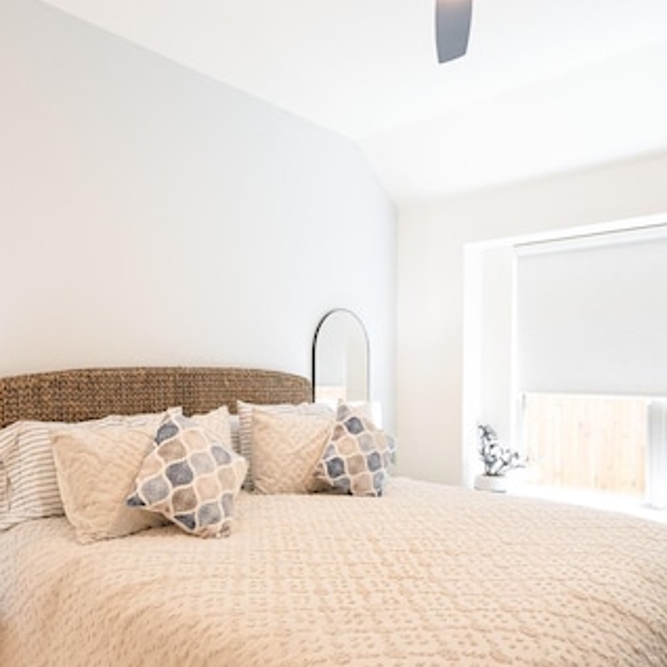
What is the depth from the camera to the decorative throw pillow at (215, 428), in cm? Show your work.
Edge pixels: (226, 405), (226, 448)
Physical size across the view ≈ 18.7 cm
Apparent size = 448 - 405 = 43 px
Focal length ≈ 610 px
Depth = focal length × physical size / apparent size = 610 × 18.7 / 43 = 265.3 cm
